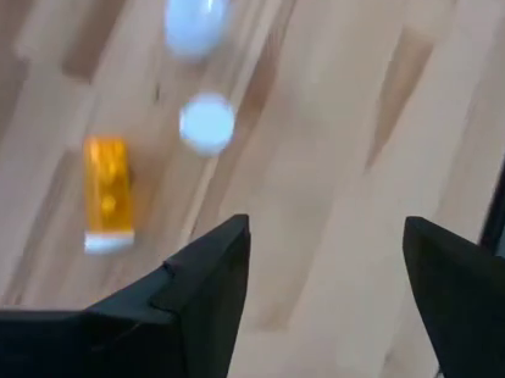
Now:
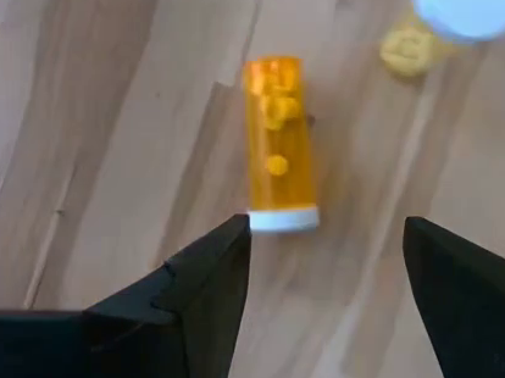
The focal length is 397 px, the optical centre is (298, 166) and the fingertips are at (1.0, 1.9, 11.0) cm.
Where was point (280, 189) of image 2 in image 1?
[108, 220]
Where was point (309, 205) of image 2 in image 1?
[128, 230]
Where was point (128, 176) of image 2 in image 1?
out of view
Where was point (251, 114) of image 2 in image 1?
[90, 171]
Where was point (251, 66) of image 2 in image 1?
[92, 141]
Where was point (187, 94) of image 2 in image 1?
[44, 156]
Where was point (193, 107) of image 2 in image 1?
[48, 165]
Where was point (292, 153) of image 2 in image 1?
[117, 197]
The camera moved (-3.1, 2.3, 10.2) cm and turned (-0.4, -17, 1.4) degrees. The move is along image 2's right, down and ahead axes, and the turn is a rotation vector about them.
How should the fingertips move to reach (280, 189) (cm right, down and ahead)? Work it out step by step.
In image 1: (108, 220)
Lens distortion: too large to triangulate
Depth ≈ 13.9 cm
Right of the camera = (x − centre x) × depth / focal length = (280 − 298) × 13.9 / 397 = -0.6 cm
Down from the camera = (y − centre y) × depth / focal length = (189 − 166) × 13.9 / 397 = 0.8 cm
Offset = (right, down, depth) − fingertips = (-0.6, 0.8, 13.9) − (1.0, 1.9, 11.0) = (-1.6, -1.1, 2.9) cm
Would closing now pinch that exact spot? no
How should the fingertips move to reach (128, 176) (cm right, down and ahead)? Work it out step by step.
In image 1: out of view, so can't triangulate
Depth ≈ 15.4 cm
Right of the camera = (x − centre x) × depth / focal length = (128 − 298) × 15.4 / 397 = -6.6 cm
Down from the camera = (y − centre y) × depth / focal length = (176 − 166) × 15.4 / 397 = 0.4 cm
Offset = (right, down, depth) − fingertips = (-6.6, 0.4, 15.4) − (1.0, 1.9, 11.0) = (-7.6, -1.5, 4.4) cm
Would closing now pinch that exact spot? no
